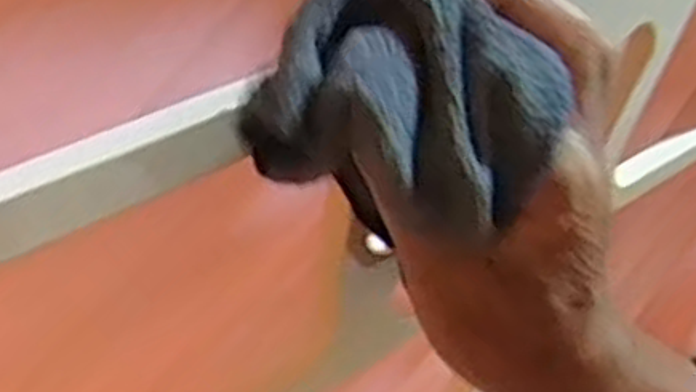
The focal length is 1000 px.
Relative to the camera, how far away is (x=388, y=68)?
283 mm

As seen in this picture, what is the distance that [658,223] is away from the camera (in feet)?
2.64

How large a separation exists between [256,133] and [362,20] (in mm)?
47

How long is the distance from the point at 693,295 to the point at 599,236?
1.838 feet

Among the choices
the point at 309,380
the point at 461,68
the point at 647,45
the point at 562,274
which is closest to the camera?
the point at 461,68

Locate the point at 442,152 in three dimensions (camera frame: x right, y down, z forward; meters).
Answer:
(0.027, -0.012, 0.289)

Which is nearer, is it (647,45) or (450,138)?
(450,138)

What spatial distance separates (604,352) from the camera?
1.124 ft

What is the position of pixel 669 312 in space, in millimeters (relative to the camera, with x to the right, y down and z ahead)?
(275, 100, 859)

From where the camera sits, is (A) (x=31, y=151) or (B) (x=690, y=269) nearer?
(A) (x=31, y=151)

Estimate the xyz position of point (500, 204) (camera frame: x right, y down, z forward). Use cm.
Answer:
(4.6, 0.2, 30.7)

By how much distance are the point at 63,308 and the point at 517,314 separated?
19.4cm

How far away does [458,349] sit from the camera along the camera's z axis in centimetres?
34.3

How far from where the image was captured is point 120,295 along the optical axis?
416 millimetres

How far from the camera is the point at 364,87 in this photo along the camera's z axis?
0.908 feet

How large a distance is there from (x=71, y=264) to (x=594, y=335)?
0.21 m

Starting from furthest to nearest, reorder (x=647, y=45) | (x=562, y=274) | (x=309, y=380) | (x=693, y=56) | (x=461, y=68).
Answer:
(x=693, y=56)
(x=647, y=45)
(x=309, y=380)
(x=562, y=274)
(x=461, y=68)

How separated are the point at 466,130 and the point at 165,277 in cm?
17.6

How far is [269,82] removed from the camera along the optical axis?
0.28m

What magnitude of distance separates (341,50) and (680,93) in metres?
0.38

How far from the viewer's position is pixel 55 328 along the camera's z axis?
0.41 metres

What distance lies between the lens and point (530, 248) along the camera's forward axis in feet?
1.04

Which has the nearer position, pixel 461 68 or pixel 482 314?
pixel 461 68
